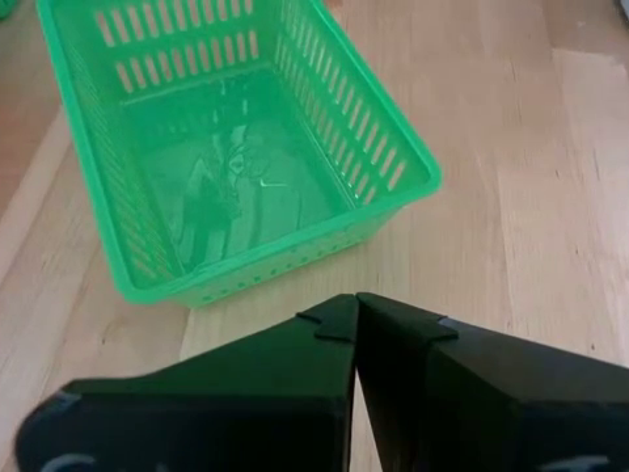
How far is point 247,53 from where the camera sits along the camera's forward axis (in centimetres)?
25.3

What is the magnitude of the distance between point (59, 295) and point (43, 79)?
0.441ft

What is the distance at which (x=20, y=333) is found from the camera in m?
0.180

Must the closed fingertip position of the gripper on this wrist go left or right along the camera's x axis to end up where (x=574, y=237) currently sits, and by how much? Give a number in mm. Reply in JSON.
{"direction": "right", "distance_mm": 132}

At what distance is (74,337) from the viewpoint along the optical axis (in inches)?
7.07

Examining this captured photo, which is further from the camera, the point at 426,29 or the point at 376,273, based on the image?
the point at 426,29

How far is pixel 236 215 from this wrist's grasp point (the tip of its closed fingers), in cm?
12.3

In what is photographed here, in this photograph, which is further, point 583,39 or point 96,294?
point 583,39

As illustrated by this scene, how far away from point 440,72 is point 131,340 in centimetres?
24.8

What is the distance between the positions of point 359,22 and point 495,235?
0.590 feet

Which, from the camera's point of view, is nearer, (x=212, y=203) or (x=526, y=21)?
(x=212, y=203)

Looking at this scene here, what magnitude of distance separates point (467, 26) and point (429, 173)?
0.215m

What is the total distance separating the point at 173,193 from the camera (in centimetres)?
22.0

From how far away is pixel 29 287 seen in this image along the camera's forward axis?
191 millimetres

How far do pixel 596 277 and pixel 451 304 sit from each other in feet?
0.274

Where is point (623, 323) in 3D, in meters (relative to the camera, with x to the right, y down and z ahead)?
(0.154, 0.044, 0.208)

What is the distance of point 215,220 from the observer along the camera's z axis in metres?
0.215

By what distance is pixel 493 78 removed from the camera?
28.8 centimetres

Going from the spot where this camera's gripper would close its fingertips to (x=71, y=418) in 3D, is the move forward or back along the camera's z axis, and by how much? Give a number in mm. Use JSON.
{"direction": "back", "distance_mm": 75}

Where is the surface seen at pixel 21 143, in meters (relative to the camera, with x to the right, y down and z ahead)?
(-0.151, -0.048, 0.218)

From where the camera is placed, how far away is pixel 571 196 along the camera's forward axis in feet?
0.804

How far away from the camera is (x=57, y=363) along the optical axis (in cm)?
17.5

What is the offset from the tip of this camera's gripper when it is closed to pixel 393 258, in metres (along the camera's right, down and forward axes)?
(0.030, -0.008, 0.107)

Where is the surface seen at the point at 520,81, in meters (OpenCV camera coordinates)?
(0.142, -0.106, 0.289)

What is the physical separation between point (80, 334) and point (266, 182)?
112mm
